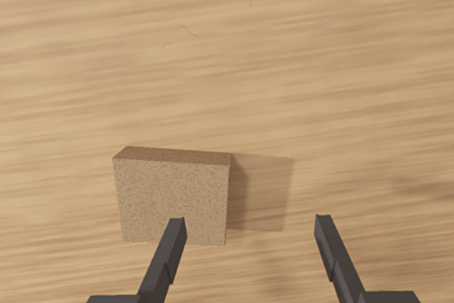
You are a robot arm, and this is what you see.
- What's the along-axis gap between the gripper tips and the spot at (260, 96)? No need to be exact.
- 8 cm
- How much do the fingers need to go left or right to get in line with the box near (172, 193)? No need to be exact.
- Left 5 cm
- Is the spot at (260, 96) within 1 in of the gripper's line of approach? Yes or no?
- No
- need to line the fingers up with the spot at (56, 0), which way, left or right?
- Left
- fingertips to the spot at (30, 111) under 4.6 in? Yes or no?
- No
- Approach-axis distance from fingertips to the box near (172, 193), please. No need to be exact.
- 5 cm
